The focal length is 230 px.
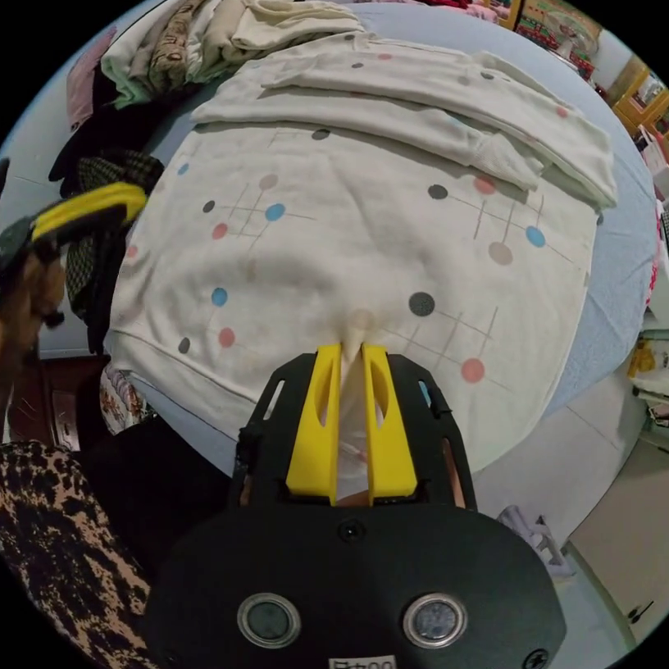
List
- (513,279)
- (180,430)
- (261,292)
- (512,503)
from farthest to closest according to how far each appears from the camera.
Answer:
(512,503), (180,430), (261,292), (513,279)

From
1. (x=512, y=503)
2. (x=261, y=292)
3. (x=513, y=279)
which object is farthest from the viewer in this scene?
(x=512, y=503)

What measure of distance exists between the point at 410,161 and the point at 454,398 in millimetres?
214

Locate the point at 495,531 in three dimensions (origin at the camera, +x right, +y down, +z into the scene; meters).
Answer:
(0.039, 0.048, 0.033)

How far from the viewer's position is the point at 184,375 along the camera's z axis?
0.215 metres

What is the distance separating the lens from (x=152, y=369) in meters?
0.223

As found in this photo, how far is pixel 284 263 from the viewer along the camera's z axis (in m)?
0.193

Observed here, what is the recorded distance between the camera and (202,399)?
209 millimetres

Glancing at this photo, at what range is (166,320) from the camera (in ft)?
0.747

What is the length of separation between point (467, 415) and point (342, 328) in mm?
122

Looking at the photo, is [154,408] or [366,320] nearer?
[366,320]

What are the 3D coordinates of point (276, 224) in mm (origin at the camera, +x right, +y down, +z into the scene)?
(-55, -103, 199)

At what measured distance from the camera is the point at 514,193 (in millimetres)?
146

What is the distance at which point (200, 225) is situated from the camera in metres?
0.224

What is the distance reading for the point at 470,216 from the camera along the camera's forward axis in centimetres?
15.8

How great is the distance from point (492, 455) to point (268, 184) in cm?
33.5

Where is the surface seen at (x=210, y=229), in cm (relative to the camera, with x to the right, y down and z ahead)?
(-13.6, -11.6, 21.9)

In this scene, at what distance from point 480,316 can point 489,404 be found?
71 mm

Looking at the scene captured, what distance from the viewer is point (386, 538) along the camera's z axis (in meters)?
0.038

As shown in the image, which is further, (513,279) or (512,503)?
(512,503)

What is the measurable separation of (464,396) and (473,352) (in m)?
0.034

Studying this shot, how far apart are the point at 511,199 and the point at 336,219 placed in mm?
161

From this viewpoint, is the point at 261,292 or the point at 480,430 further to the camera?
the point at 261,292
